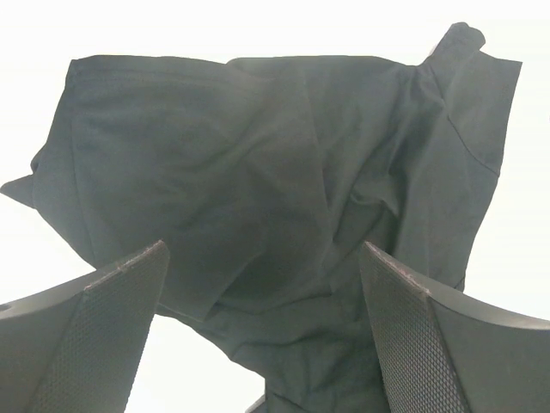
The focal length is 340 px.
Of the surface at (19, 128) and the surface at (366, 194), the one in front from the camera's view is the surface at (19, 128).
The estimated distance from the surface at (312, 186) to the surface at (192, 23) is 16.2cm.
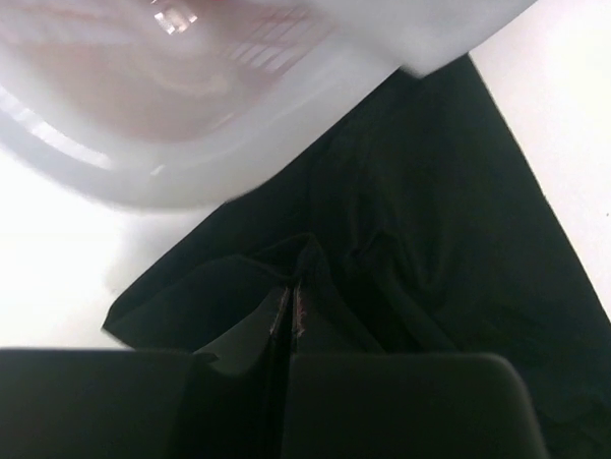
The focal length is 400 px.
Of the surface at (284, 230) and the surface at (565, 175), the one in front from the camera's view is the surface at (284, 230).
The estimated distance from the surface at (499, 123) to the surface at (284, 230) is 12.8cm.
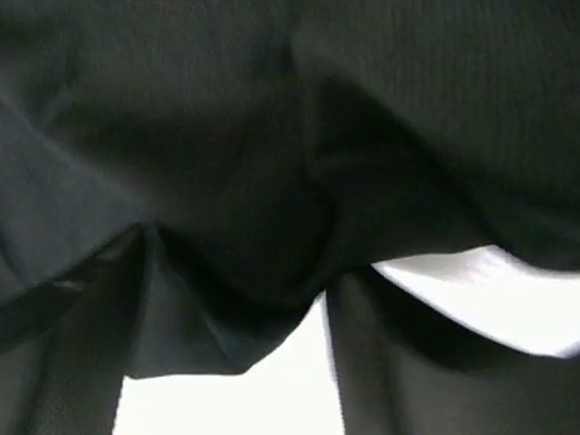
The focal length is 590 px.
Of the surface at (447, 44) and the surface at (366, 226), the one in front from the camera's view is the surface at (447, 44).
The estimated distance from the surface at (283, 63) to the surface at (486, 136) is 4.4cm.
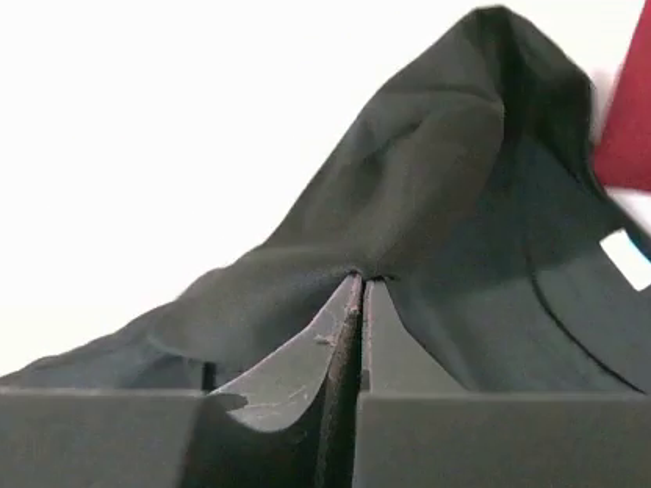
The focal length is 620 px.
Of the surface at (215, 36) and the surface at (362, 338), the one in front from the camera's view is the surface at (362, 338).
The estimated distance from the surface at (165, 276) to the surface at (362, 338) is 35.2cm.
